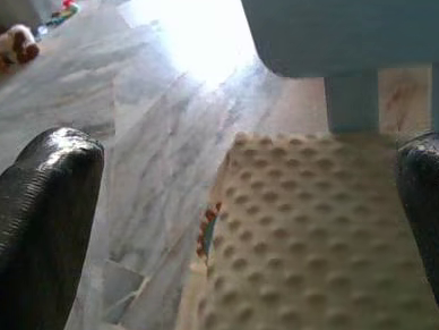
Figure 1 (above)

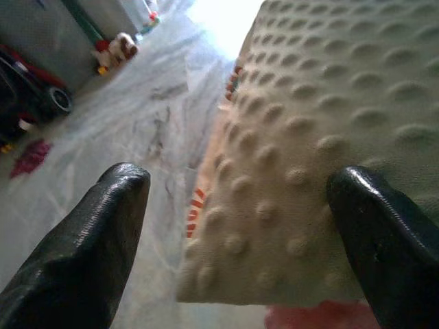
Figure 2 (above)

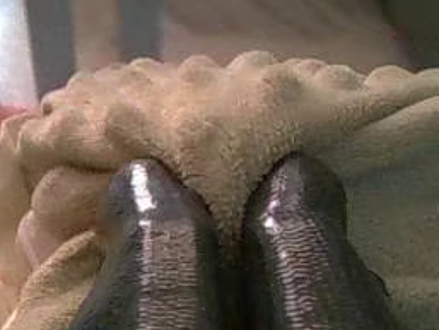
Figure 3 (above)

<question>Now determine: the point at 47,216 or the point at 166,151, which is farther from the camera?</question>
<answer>the point at 47,216</answer>
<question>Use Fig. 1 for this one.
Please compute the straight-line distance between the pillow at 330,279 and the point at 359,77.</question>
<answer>7 in</answer>
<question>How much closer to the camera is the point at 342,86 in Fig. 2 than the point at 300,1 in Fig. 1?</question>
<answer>9 in</answer>
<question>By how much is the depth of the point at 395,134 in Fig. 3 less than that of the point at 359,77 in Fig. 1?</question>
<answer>11 in</answer>
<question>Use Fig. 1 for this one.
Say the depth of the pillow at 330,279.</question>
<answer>12 in</answer>
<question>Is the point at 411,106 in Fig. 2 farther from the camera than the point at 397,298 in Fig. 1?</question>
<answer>no</answer>
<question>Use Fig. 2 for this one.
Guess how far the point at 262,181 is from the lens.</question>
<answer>5 in</answer>
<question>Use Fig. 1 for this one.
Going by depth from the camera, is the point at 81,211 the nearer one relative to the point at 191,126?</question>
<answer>yes</answer>
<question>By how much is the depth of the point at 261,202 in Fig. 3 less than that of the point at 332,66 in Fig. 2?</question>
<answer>2 in</answer>
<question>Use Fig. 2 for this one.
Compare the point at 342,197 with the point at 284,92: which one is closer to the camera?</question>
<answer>the point at 342,197</answer>
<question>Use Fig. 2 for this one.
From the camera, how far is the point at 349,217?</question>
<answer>3 in</answer>
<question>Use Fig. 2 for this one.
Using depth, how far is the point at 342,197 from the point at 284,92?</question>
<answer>3 in</answer>
